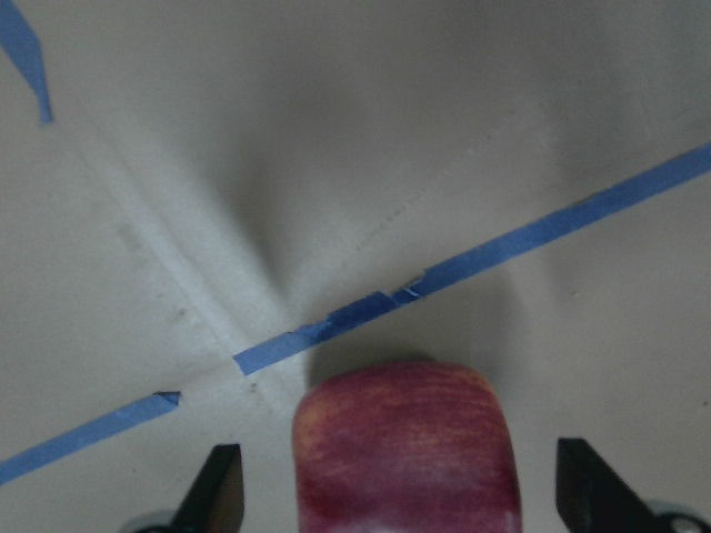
What distance is the apple at (403, 450) from the robot's fingertips? No need to be exact. -> Approx. 13 millimetres
